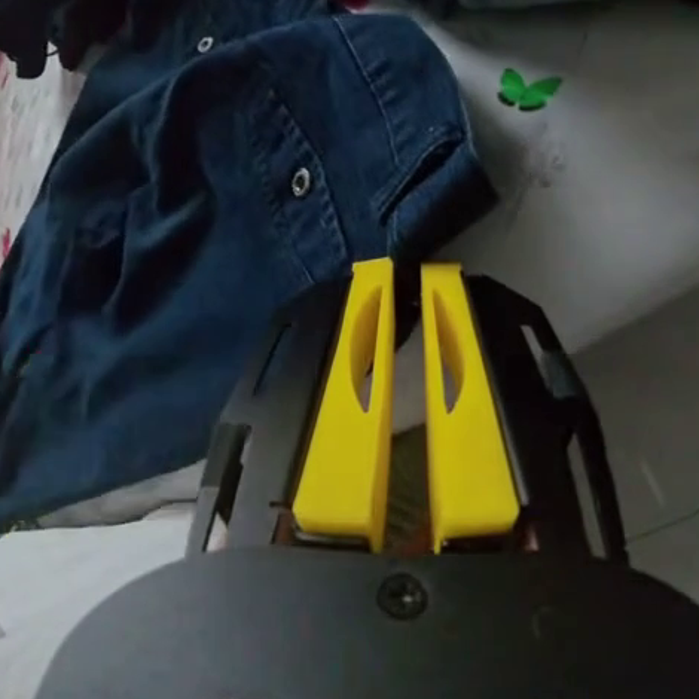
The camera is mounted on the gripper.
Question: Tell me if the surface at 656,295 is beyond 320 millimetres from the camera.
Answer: no

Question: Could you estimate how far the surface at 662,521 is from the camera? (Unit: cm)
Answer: 89 centimetres

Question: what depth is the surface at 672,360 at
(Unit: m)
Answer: 0.86 metres

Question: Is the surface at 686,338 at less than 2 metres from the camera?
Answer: yes

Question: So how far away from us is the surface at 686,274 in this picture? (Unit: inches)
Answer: 7 inches

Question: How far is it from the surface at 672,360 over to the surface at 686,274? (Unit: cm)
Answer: 92 centimetres

